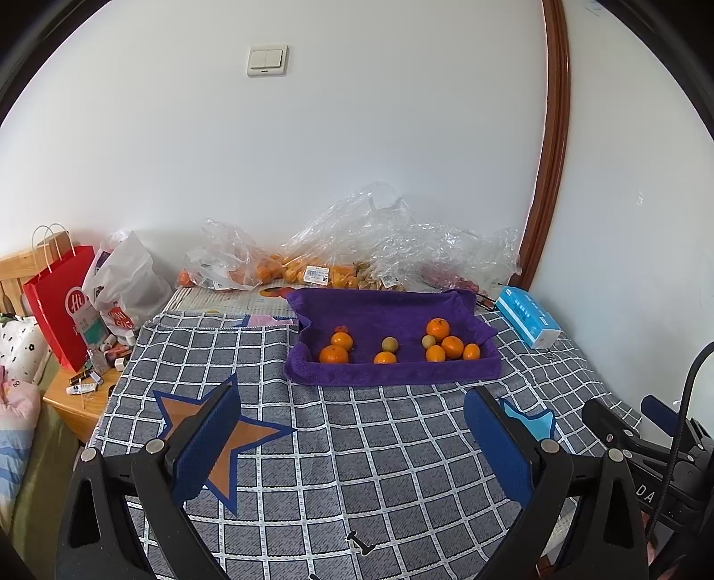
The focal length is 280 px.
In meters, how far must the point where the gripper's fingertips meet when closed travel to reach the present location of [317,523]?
0.19

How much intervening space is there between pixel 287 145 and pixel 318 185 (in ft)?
0.40

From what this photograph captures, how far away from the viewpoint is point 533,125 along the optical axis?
534 mm

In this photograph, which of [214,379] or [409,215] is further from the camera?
[409,215]

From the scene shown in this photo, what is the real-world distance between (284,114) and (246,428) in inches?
23.75

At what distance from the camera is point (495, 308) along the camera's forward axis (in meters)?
0.60

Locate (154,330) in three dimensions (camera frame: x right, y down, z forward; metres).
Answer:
(-0.349, 0.037, 0.394)

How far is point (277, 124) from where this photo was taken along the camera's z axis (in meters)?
0.49

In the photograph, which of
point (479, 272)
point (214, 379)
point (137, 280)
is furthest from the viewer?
point (479, 272)

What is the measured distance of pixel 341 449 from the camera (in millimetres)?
284

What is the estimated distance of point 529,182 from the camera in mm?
634

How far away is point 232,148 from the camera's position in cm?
50.1

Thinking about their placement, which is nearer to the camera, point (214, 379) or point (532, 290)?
point (214, 379)

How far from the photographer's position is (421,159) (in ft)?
1.91

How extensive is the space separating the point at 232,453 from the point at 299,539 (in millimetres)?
120

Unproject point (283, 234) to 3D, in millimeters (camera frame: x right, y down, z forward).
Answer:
(-165, -183, 633)

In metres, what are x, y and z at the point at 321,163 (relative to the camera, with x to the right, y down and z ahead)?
(-0.068, -0.332, 0.558)

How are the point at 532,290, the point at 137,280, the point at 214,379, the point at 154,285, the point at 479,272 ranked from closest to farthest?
the point at 214,379
the point at 137,280
the point at 154,285
the point at 479,272
the point at 532,290

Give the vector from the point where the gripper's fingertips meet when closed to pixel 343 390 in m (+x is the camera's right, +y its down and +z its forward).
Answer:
(-0.011, 0.075, 0.234)

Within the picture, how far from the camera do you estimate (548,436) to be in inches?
11.88

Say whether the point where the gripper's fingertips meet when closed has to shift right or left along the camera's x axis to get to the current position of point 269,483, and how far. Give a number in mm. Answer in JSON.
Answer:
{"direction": "left", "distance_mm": 85}

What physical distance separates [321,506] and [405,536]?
0.302ft

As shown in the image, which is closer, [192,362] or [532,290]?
[192,362]

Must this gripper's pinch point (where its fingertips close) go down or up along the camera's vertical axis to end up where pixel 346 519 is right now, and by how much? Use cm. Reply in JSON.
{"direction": "down", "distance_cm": 17.3}

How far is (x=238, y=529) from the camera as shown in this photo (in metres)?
0.19

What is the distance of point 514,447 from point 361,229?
0.58 m

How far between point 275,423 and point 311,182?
1.669ft
